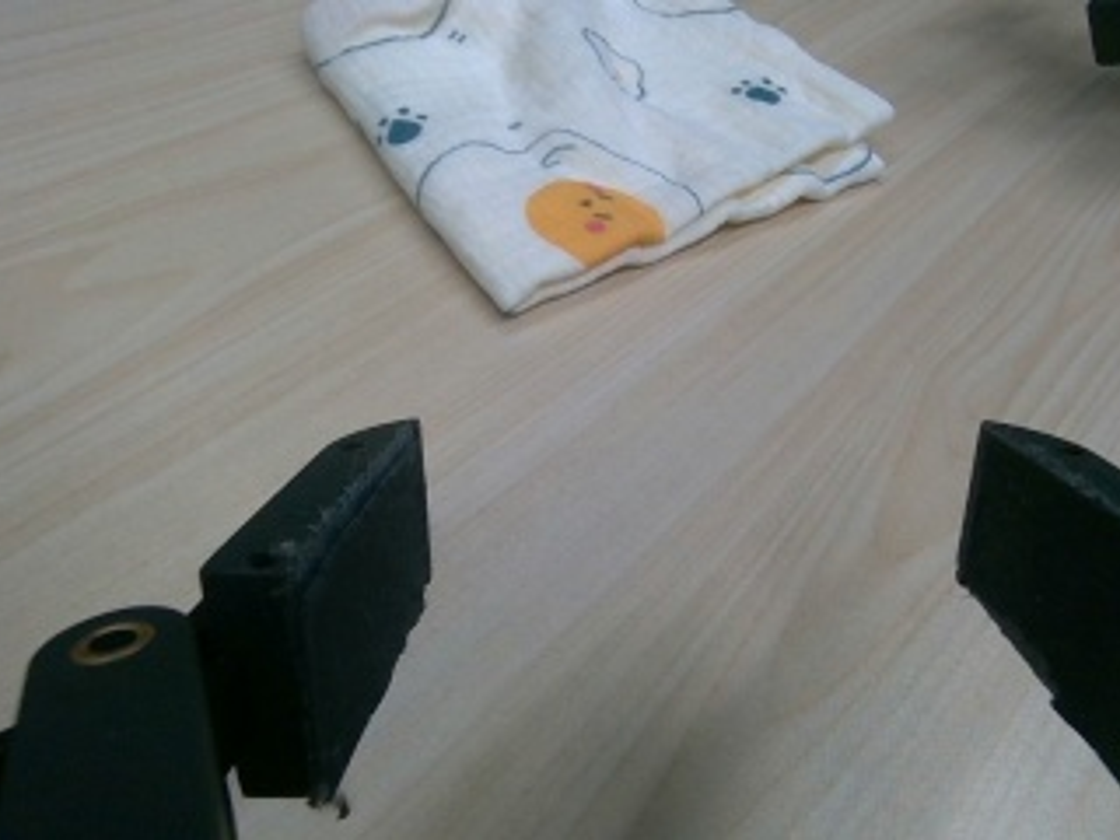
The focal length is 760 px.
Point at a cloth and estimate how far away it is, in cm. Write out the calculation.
Pixel: (589, 131)
Endpoints: (379, 155), (876, 155)
Apparent size = 876 - 379 = 497 px
Real size ≈ 15.3 cm
Depth = focal length × real size / apparent size = 760 × 15.3 / 497 = 23.4 cm
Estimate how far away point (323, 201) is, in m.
0.207
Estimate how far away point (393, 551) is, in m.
0.084
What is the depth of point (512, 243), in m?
0.188
